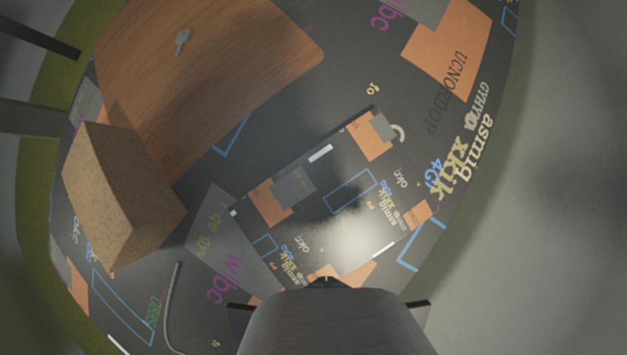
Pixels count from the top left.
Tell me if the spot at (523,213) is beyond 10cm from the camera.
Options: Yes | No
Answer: Yes
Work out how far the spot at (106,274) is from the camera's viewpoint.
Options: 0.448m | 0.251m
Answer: 0.251m
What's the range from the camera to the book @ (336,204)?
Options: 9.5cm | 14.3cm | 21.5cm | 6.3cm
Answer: 21.5cm
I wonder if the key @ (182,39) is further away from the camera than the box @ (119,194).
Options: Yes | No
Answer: Yes
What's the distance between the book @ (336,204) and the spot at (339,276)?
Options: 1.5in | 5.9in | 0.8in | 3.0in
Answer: 3.0in
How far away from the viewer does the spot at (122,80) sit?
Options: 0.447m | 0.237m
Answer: 0.237m
